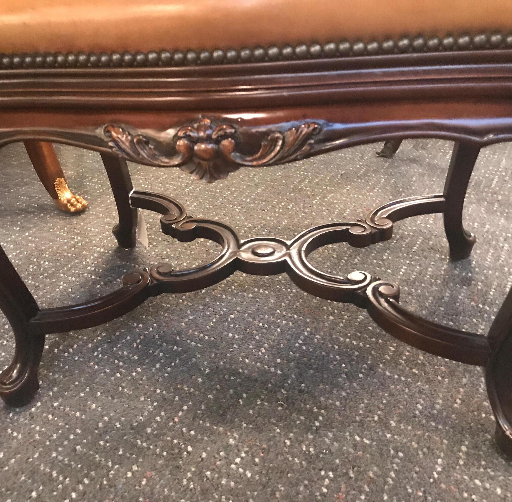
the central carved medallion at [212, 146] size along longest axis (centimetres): 18
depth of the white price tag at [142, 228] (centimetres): 105
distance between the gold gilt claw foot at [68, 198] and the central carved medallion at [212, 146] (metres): 0.64
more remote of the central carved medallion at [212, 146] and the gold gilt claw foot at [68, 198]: gold gilt claw foot
